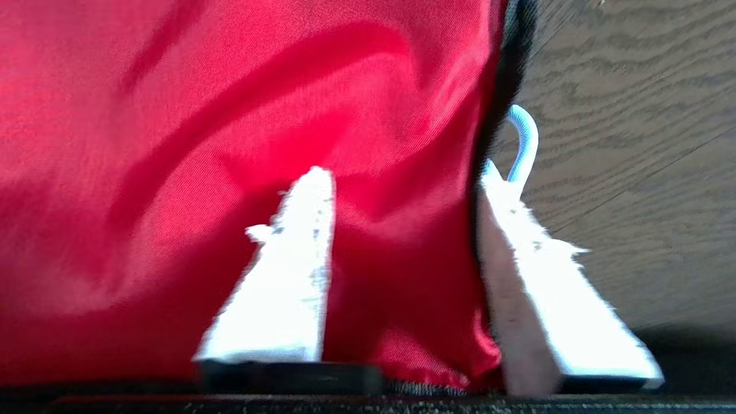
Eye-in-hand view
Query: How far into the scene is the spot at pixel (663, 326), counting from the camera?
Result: 377 millimeters
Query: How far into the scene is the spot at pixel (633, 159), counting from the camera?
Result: 215 millimeters
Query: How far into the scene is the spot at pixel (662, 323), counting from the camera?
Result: 372 millimeters
